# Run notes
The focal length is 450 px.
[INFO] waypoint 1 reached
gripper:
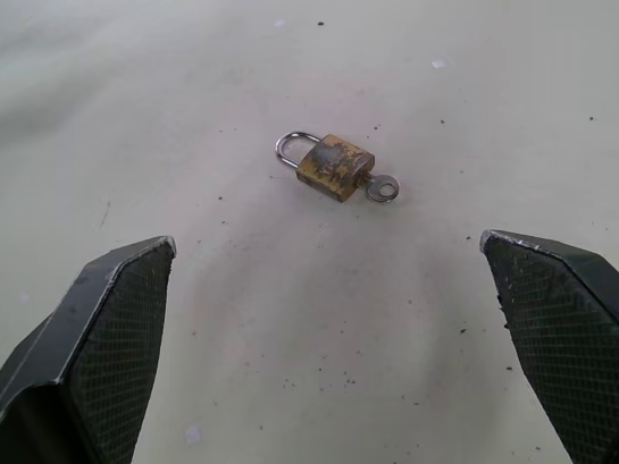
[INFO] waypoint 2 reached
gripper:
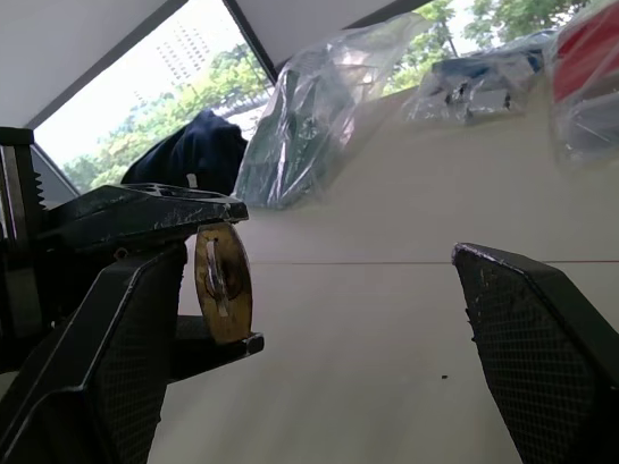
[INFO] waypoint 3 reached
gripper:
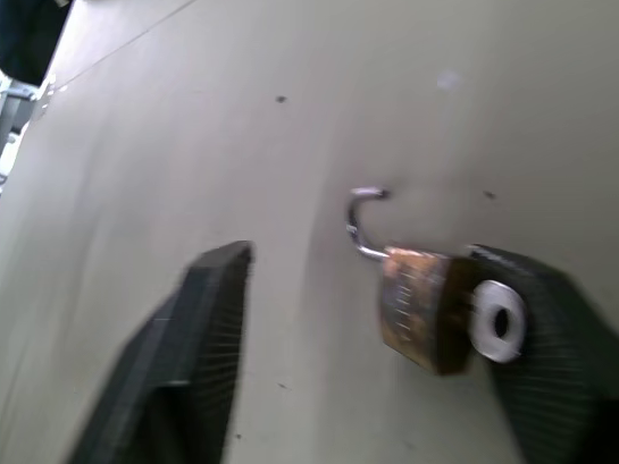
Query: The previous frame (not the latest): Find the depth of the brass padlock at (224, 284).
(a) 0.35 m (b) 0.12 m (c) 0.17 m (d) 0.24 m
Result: b
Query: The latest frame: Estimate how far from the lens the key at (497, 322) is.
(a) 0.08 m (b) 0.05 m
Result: a
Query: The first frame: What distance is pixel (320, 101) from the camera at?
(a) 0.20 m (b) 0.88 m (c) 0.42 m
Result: a
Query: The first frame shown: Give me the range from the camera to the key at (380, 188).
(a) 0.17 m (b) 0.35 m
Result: a
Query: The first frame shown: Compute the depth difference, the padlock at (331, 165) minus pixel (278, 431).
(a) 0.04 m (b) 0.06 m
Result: a
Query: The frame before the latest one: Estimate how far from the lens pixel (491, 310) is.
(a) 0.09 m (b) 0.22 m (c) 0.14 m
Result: a
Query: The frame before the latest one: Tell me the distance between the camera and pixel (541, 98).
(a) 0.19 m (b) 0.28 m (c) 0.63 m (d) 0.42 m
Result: d
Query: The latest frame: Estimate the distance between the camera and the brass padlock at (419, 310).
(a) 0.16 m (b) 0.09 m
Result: b
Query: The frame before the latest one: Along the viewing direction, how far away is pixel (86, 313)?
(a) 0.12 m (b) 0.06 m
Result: b
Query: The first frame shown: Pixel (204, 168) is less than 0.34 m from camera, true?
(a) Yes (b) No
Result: a
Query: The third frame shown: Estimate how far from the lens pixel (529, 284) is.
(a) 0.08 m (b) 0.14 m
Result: a
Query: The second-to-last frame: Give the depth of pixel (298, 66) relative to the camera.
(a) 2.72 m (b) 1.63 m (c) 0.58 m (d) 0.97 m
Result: c
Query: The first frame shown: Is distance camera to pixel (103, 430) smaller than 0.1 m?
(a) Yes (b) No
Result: a
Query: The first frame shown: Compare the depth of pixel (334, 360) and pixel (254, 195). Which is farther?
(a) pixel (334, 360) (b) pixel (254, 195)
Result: b
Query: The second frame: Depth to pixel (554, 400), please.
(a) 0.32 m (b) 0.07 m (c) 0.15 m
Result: b
